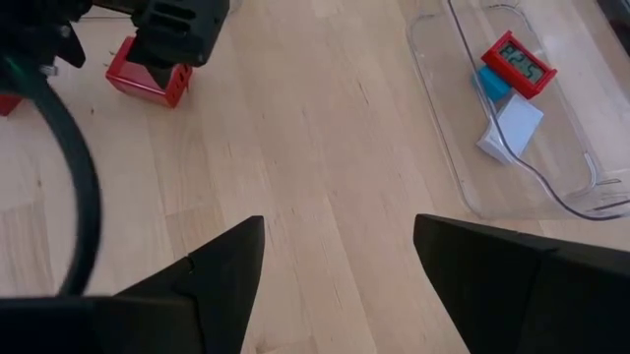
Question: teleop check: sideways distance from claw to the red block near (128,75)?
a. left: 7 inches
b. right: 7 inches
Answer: a

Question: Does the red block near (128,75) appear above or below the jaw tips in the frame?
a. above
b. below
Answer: a

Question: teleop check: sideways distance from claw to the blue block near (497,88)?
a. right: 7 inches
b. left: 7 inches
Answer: a

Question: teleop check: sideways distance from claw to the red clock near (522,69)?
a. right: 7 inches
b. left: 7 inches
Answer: a

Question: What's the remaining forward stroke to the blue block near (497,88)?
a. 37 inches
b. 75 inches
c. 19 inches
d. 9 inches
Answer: d

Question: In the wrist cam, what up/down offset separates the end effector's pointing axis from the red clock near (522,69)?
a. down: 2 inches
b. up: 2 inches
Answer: b

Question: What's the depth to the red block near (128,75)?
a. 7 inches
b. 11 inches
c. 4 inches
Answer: b

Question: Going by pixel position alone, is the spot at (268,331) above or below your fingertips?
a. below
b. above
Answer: a

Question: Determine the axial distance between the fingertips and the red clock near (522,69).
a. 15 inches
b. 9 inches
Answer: b

